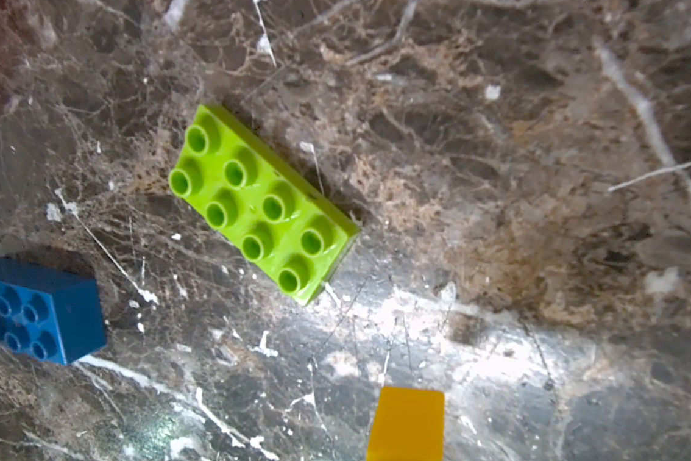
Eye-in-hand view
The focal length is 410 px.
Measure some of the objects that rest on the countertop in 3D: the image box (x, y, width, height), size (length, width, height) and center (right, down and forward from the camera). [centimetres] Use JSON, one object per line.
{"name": "lime green toy block", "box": [169, 105, 190, 200], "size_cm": [6.4, 3.3, 1.5], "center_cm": [-2.7, -0.7, 14.4]}

